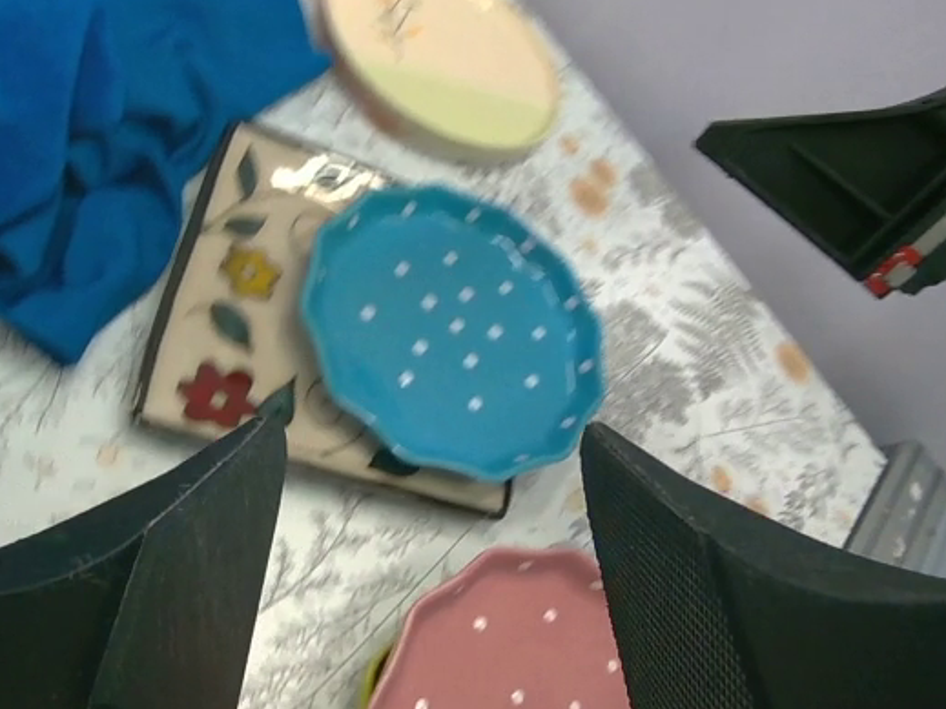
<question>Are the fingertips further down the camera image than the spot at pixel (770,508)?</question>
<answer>No.</answer>
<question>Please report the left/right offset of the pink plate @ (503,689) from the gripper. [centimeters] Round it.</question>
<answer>Approximately 4 centimeters to the right.</answer>
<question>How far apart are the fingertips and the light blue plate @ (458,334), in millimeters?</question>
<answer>Close to 288 millimeters.</answer>
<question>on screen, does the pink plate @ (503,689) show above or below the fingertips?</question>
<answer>In the photo, the pink plate @ (503,689) is below the fingertips.</answer>
